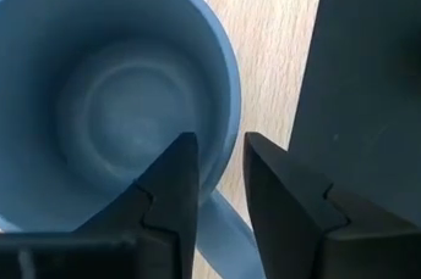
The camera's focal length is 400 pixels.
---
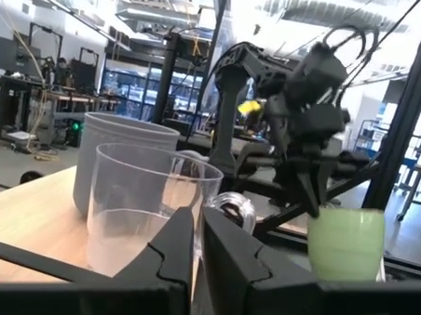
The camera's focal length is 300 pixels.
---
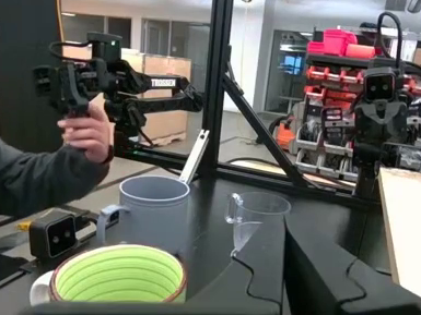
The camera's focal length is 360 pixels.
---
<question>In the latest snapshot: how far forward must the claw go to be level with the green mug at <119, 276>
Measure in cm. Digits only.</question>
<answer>13.5</answer>
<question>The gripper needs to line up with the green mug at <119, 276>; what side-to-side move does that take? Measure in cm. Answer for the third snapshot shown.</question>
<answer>11.0 left</answer>
